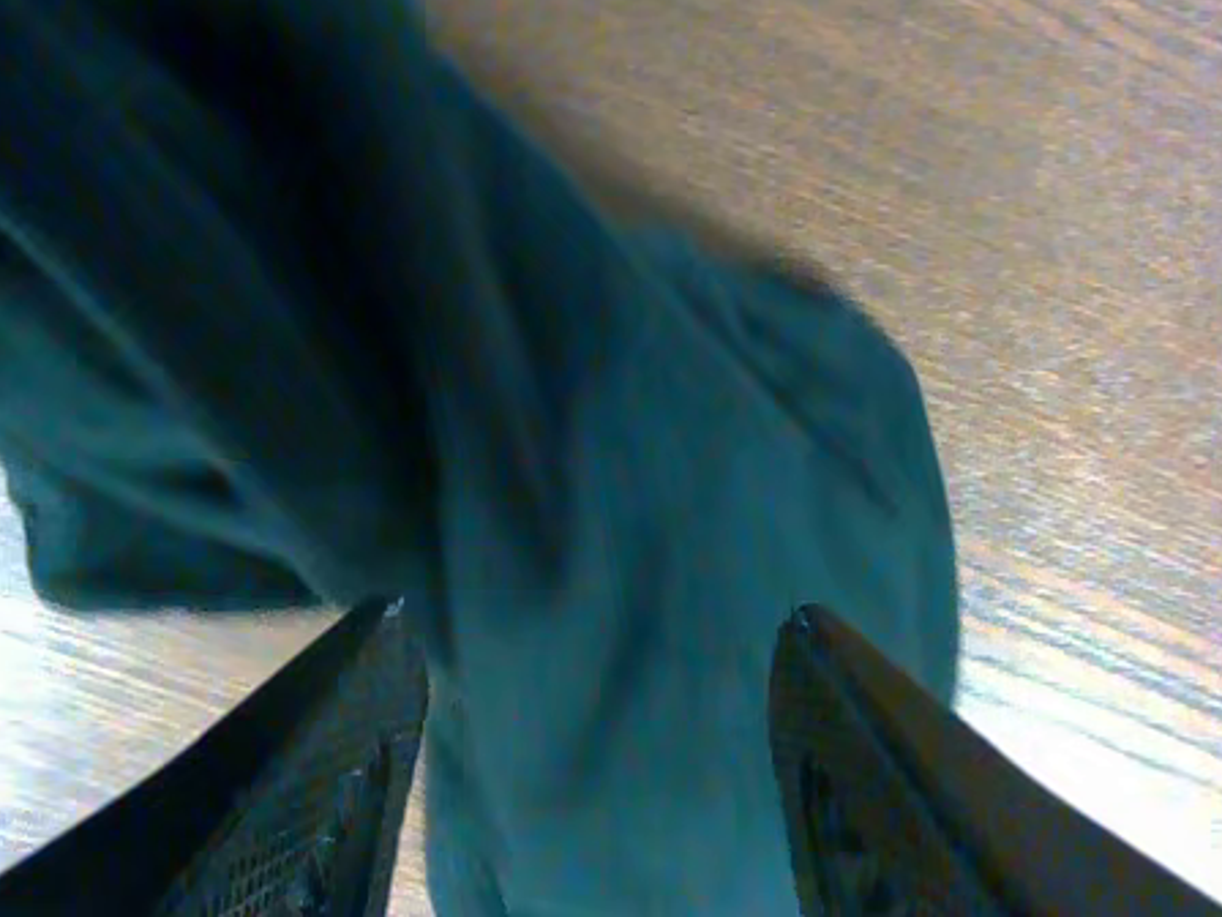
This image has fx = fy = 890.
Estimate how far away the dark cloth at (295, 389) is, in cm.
21.9
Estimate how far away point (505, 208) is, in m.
0.216
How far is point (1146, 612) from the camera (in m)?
0.231
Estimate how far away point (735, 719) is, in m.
0.223
